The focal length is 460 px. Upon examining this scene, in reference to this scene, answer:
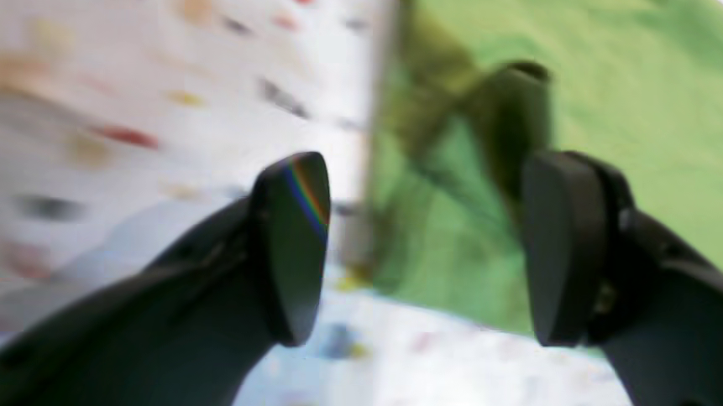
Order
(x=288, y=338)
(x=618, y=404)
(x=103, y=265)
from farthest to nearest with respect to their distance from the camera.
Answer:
(x=618, y=404) > (x=103, y=265) > (x=288, y=338)

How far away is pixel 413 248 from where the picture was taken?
17.5cm

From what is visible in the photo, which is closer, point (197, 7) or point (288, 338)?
point (288, 338)

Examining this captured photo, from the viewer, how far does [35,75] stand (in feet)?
0.47

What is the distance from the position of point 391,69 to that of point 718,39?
0.20 metres

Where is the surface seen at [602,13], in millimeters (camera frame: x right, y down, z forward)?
(117, -93, 207)

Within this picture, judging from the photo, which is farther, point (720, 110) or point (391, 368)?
point (720, 110)

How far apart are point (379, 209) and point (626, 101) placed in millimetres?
143

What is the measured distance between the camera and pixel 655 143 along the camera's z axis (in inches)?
8.58

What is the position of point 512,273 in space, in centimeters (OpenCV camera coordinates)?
(6.4, 3.0, 18.6)

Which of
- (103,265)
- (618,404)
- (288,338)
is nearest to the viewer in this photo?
(288,338)

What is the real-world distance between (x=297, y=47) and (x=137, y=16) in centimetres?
4.8

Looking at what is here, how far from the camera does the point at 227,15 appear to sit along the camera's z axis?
0.16 meters

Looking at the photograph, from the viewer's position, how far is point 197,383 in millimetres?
79

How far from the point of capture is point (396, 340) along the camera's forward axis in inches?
6.82

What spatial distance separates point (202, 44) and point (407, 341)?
125 millimetres

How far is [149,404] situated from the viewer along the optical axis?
69 mm

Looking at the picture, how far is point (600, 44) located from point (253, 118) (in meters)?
0.17

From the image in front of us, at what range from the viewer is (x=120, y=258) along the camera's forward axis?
0.15 m

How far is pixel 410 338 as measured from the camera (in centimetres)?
17.4

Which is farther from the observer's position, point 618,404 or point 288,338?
point 618,404

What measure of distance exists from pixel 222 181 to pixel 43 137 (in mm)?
47

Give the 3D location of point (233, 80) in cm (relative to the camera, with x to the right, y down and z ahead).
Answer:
(-4.1, -4.0, 15.8)
